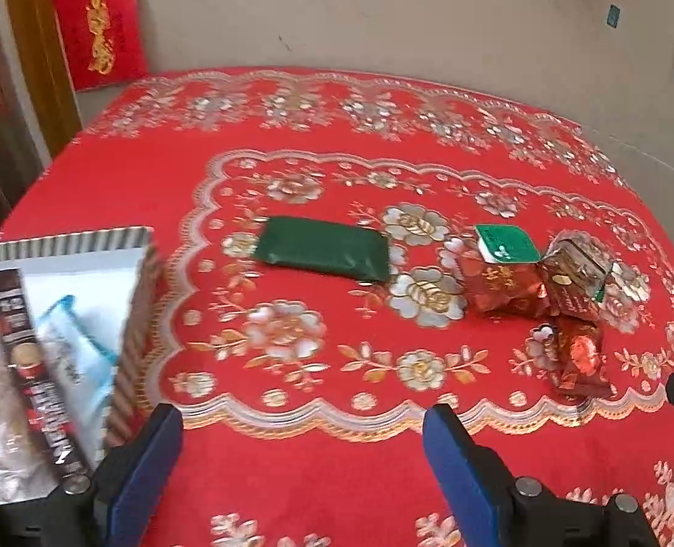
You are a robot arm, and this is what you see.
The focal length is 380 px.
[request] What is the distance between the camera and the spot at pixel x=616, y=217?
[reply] 39.5 cm
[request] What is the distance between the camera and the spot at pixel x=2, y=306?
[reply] 14.2 cm
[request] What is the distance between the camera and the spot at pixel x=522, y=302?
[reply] 24.9 cm
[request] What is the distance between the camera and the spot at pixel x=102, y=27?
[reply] 45.8 cm
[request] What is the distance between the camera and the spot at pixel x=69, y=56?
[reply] 48.6 cm
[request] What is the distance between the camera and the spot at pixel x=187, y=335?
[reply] 21.7 cm
